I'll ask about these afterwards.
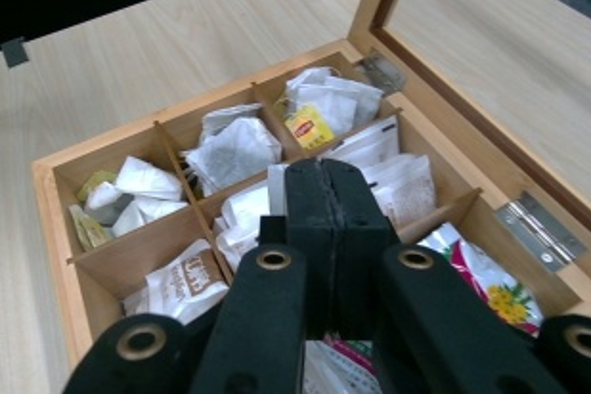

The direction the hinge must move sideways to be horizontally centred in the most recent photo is left.
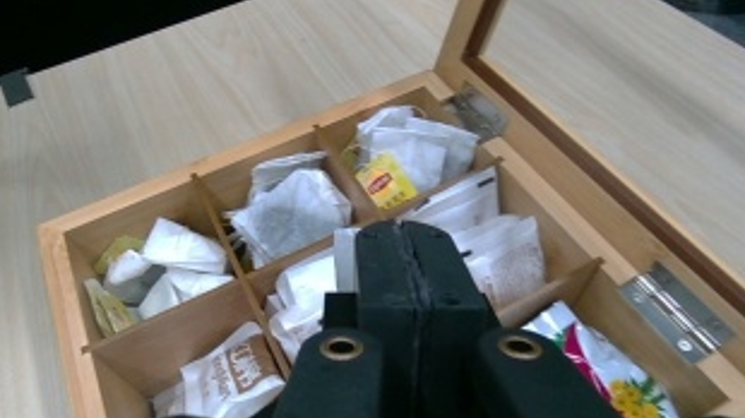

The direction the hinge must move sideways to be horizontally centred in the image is left.
